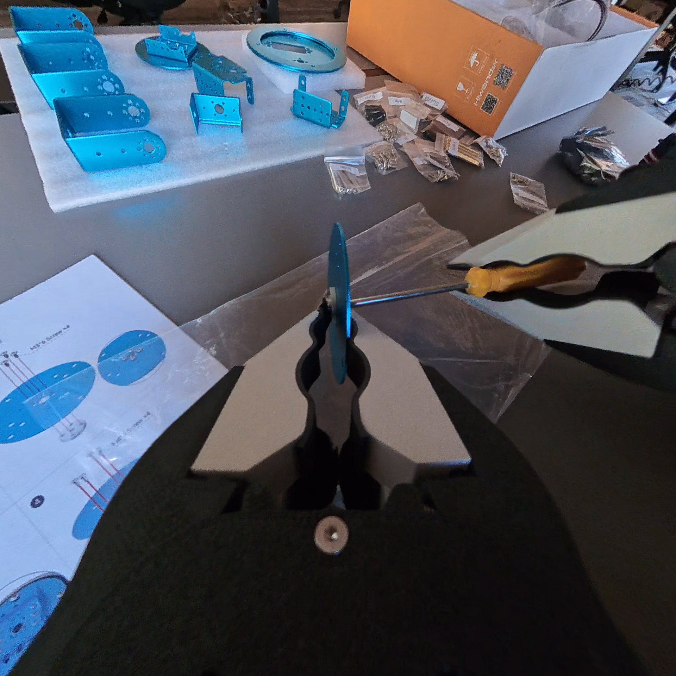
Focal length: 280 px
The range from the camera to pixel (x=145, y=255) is 21 cm.
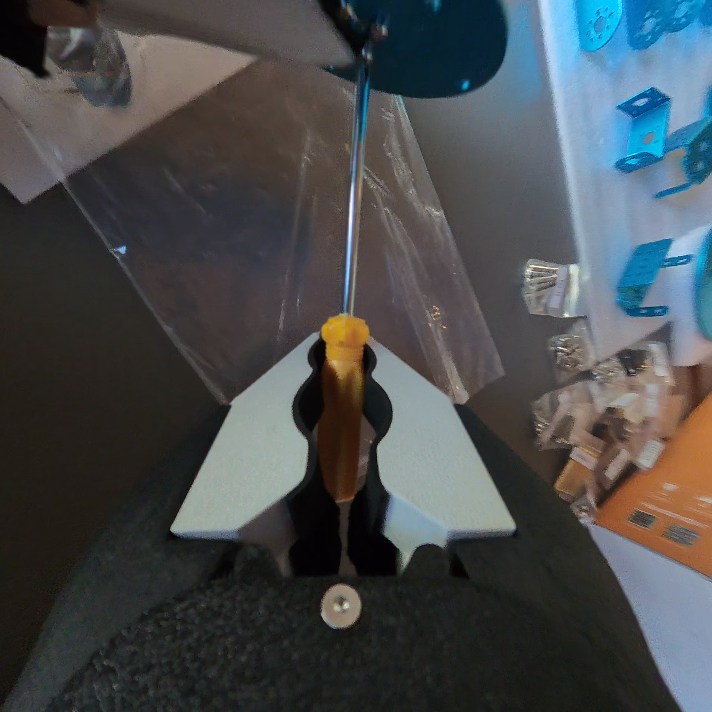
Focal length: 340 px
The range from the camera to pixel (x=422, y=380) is 11 cm.
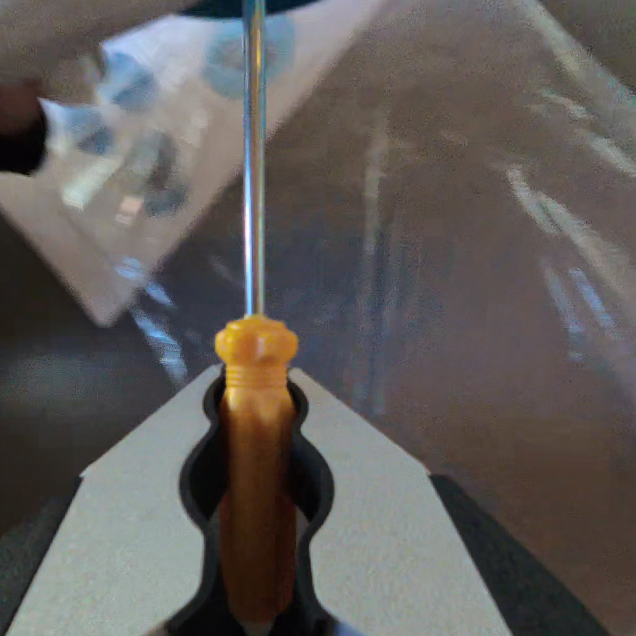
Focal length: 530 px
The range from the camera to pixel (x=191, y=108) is 24 cm.
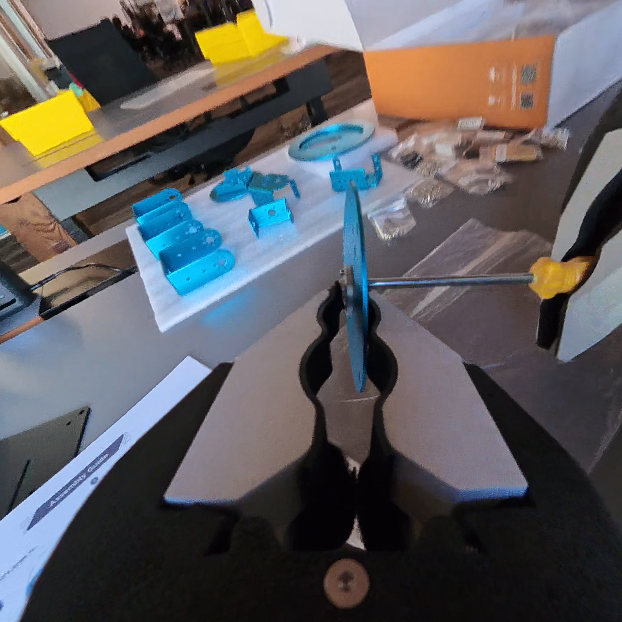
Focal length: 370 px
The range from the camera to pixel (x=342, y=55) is 414 cm.
